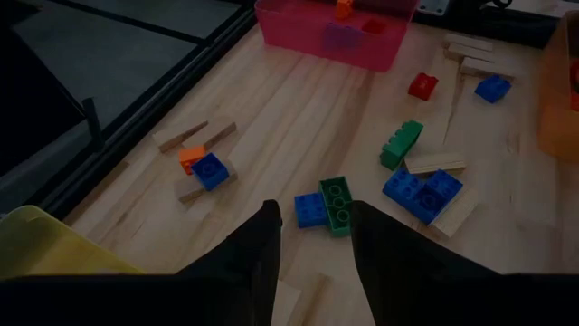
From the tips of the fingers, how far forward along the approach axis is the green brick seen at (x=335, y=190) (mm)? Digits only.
213
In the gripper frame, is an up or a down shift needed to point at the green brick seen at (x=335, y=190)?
down
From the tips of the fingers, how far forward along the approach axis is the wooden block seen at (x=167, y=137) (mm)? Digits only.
295
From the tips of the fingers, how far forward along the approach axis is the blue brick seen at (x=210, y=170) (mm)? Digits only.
225
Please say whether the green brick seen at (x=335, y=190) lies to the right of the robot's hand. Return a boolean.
True
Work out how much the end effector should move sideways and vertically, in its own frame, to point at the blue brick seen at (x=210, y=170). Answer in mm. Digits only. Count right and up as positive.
-106, -68
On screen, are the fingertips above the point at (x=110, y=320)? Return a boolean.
True
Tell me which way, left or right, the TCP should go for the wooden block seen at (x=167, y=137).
left
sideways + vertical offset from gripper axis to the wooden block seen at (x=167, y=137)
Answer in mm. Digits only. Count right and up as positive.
-182, -45
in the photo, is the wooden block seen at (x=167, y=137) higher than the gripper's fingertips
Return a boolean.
True
